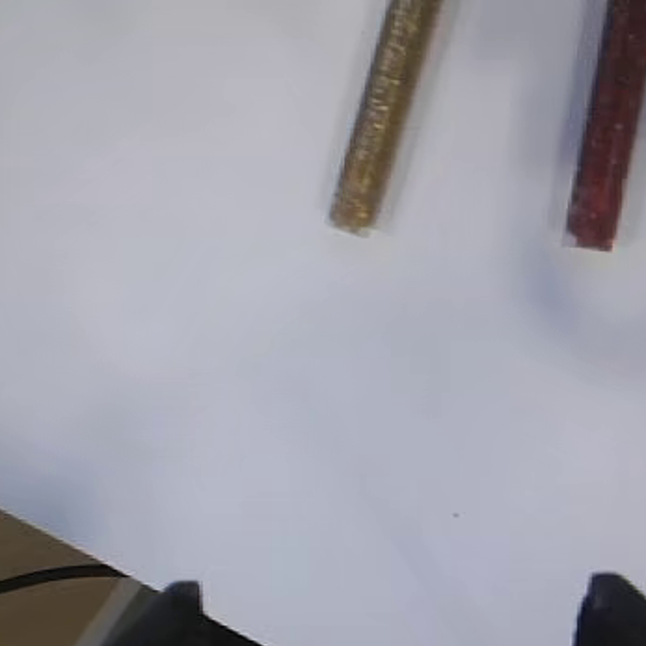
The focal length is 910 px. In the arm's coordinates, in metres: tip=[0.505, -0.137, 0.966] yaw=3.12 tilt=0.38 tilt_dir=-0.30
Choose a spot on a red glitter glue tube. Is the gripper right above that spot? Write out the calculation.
Red glitter glue tube: pixel (628, 51)
Spot straight below the gripper: (580, 324)
Error right in the picture ≈ 0.007 m
Error up in the picture ≈ 0.076 m
Picture right, in the arm's axes = (cos(yaw), sin(yaw)) = (cos(3.12), sin(3.12)) = (-1.000, 0.022)
Picture up, in the arm's axes = (-sin(yaw), cos(yaw)) = (-0.022, -1.000)
Move = error right × picture right + error up × picture up = 0.007 × (-1.000, 0.022) + 0.076 × (-0.022, -1.000) = (-0.009, -0.076) m
Target = tip + move = (0.505, -0.137) + (-0.009, -0.076) = (0.496, -0.213) m
Distance to move = √((-0.009)² + (-0.076)²) = 0.077 m
Lined up (within 0.02 m)? 0.077 ≥ 0.02, so no
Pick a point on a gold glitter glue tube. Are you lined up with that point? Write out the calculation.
Gold glitter glue tube: pixel (367, 148)
Spot straight below the gripper: (580, 324)
Error right in the picture ≈ -0.065 m
Error up in the picture ≈ 0.051 m
Picture right, in the arm's axes = (cos(yaw), sin(yaw)) = (cos(3.12), sin(3.12)) = (-1.000, 0.022)
Picture up, in the arm's axes = (-sin(yaw), cos(yaw)) = (-0.022, -1.000)
Move = error right × picture right + error up × picture up = -0.065 × (-1.000, 0.022) + 0.051 × (-0.022, -1.000) = (0.064, -0.052) m
Target = tip + move = (0.505, -0.137) + (0.064, -0.052) = (0.569, -0.189) m
Distance to move = √(0.064² + (-0.052)²) = 0.082 m
Lined up (within 0.02 m)? 0.082 ≥ 0.02, so no
